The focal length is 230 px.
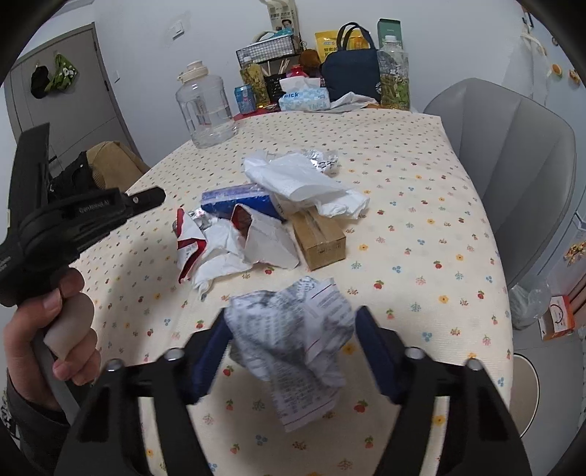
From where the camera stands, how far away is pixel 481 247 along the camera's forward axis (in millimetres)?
157

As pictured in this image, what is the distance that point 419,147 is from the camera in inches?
11.94

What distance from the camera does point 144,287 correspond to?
20.0 centimetres

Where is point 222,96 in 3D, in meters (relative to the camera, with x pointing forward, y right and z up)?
(0.421, -0.166, 0.364)

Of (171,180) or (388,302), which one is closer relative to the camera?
(388,302)

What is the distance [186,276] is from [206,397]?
0.113 m

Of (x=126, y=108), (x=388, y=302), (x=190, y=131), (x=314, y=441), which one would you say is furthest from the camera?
(x=126, y=108)

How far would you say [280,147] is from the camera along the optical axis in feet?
1.184

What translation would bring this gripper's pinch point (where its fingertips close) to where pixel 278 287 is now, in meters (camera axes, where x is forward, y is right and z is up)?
(0.044, -0.012, 0.008)

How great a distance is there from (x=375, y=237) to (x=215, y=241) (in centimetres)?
14.2

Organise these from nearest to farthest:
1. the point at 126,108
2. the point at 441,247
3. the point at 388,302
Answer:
1. the point at 388,302
2. the point at 441,247
3. the point at 126,108

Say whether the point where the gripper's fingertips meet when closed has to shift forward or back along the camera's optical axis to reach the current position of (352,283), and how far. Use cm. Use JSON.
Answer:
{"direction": "forward", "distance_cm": 3.4}

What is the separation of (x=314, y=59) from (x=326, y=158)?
794mm

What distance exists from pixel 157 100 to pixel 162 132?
254 mm

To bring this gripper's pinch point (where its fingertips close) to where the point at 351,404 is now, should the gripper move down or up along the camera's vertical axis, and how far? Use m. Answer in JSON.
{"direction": "down", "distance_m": 0.053}

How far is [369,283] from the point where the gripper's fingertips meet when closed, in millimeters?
65

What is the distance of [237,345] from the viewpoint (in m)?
0.099

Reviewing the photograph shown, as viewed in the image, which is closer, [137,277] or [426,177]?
[137,277]

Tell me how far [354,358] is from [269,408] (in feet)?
0.202

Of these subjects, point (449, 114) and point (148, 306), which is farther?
point (449, 114)

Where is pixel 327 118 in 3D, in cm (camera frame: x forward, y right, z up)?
(46.7, 8.2, 31.8)

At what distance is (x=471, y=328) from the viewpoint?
0.115 meters

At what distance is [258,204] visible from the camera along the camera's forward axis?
186mm

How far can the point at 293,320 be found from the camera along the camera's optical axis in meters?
0.092

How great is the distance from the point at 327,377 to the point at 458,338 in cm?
10.1

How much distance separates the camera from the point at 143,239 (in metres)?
0.262

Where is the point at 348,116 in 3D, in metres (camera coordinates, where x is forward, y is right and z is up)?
(0.453, 0.131, 0.319)
